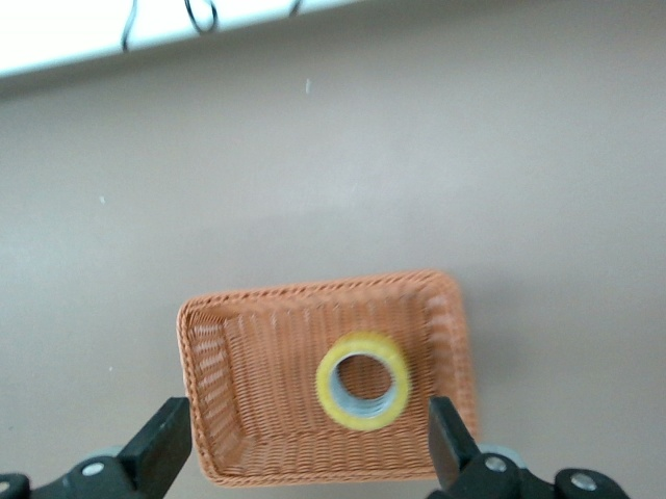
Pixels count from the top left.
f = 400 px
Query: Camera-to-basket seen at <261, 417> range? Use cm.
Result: 54.7 cm from the camera.
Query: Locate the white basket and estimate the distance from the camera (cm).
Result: No white basket in view, so I can't say.
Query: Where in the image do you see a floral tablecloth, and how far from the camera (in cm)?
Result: This image doesn't seem to have a floral tablecloth in it.
